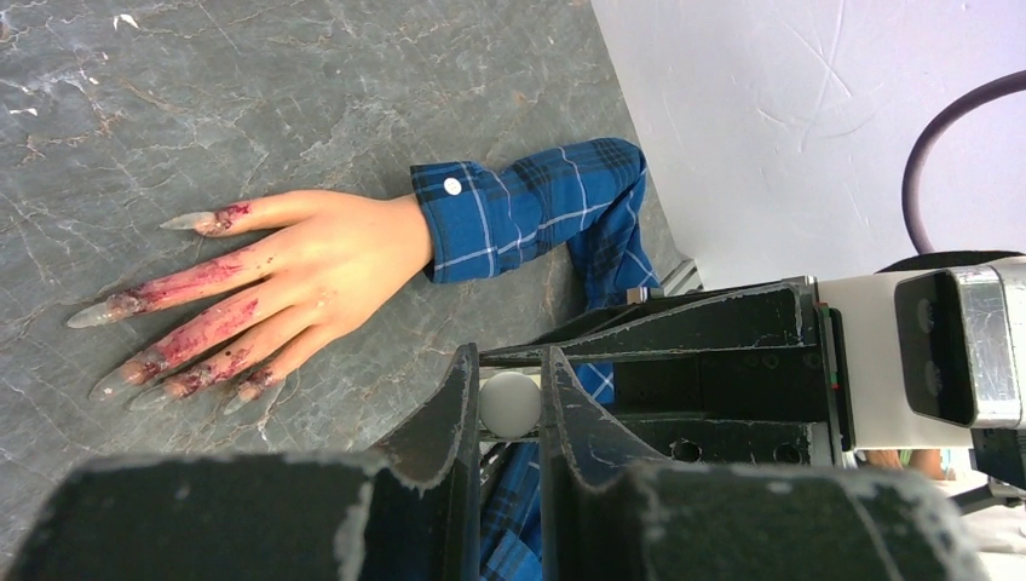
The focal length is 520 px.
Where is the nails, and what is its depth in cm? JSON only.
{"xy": [94, 315], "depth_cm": 22.8}
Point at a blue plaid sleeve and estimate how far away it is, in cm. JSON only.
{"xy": [520, 218], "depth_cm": 41.0}
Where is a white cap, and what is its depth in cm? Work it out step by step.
Position in the image: (508, 403)
Opposite edges: (510, 372), (510, 439)
Apparent size = 439 - 372 = 67 px
Actual size ~ 1.6 cm
Distance from the camera = focal length * actual size / apparent size = 520 * 1.6 / 67 = 12.4 cm
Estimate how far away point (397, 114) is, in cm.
39.9
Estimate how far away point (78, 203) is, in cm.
23.9
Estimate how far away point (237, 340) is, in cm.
26.5
